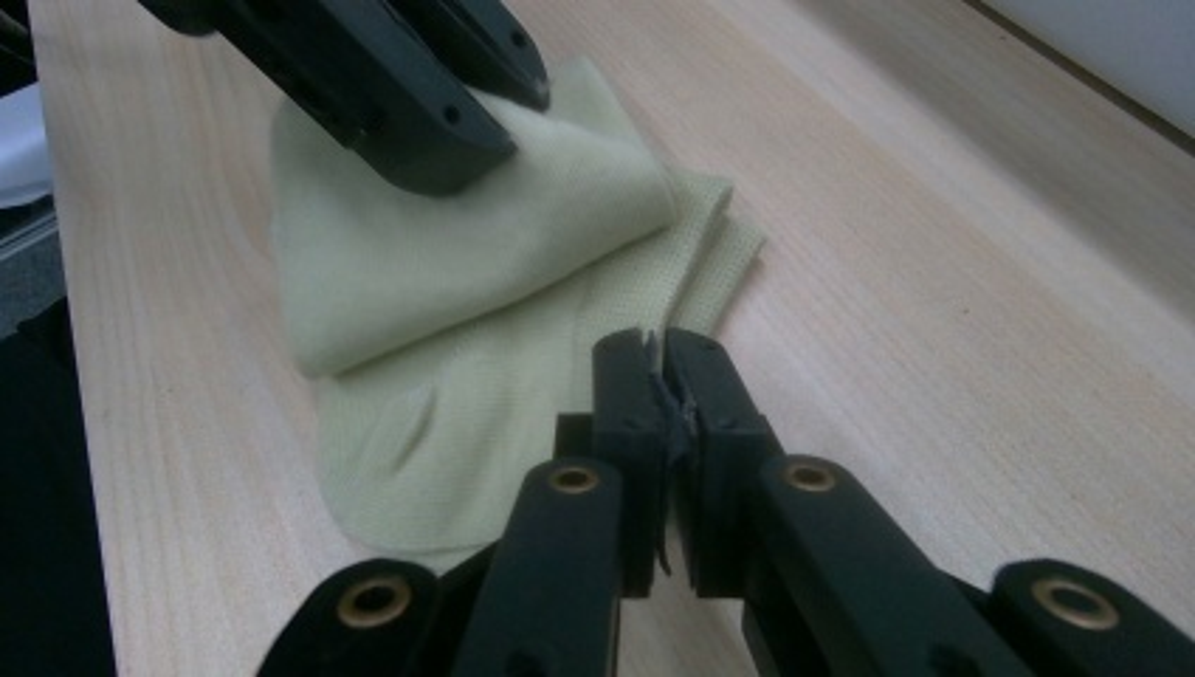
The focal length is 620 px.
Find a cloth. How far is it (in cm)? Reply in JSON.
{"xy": [446, 387], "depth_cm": 12.0}
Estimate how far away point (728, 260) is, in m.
0.13
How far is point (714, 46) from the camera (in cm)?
16.6
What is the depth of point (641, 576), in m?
0.07
